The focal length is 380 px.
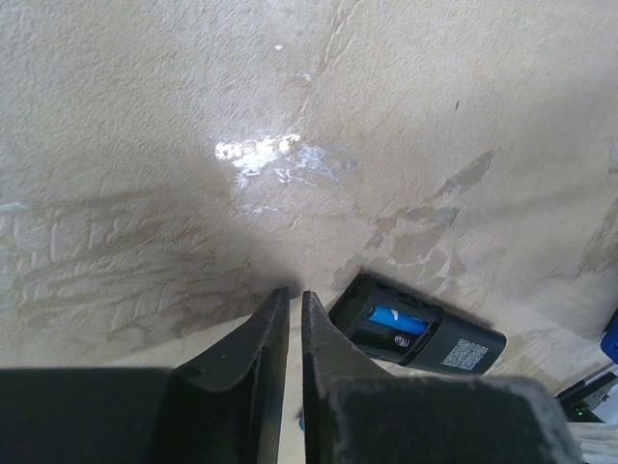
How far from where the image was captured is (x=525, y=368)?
0.343 metres

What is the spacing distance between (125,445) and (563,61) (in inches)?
7.77

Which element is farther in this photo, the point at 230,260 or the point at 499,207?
the point at 499,207

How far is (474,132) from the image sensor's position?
0.507 ft

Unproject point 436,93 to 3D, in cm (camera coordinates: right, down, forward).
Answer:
(4.4, -5.1, 13.5)

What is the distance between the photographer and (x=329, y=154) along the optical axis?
5.02 inches

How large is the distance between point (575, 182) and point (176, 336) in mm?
225

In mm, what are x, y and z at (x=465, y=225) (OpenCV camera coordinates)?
(74, -5, 185)

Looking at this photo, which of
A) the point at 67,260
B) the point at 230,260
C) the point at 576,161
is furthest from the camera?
the point at 576,161

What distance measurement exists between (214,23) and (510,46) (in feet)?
0.364

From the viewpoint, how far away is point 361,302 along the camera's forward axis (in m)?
0.163

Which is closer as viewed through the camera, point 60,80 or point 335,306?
point 60,80

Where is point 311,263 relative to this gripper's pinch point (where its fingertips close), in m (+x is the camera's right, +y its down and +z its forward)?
(0.007, -0.013, 0.001)

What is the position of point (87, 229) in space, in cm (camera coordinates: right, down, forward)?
(-6.3, -0.2, 10.3)

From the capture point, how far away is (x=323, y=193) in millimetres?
134

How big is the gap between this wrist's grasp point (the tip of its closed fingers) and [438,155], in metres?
0.081

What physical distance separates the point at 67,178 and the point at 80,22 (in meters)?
0.037

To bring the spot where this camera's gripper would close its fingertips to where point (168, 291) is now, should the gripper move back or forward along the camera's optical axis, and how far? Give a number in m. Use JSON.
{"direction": "back", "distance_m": 0.023}

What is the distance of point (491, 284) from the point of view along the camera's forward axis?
0.229 metres

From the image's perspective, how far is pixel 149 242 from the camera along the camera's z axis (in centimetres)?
11.3

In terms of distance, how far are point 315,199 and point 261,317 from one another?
45 millimetres

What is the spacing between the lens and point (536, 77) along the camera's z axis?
0.155m

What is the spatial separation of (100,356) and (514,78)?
186 mm

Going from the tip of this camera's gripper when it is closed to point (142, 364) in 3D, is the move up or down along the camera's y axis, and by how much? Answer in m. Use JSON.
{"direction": "down", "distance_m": 0.023}

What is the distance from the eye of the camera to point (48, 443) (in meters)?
0.030

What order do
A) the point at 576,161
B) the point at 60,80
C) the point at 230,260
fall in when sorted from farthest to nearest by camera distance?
the point at 576,161
the point at 230,260
the point at 60,80
